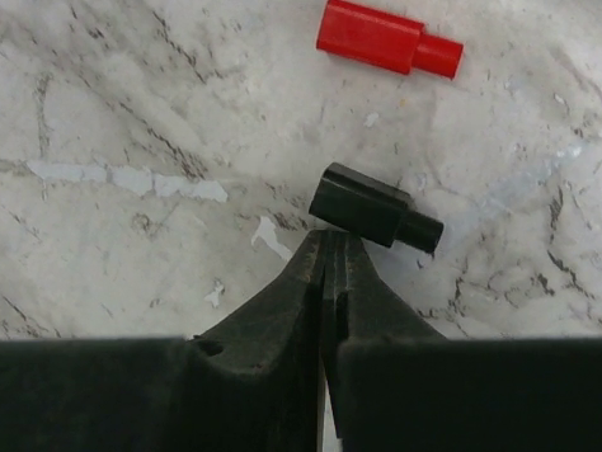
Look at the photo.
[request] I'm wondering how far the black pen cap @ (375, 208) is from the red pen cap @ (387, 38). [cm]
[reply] 4.2
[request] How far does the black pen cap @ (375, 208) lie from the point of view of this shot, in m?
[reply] 0.139
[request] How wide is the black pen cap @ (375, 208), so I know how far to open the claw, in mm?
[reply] 15
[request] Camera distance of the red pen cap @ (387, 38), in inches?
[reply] 5.0
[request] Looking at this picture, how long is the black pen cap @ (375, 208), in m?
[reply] 0.034
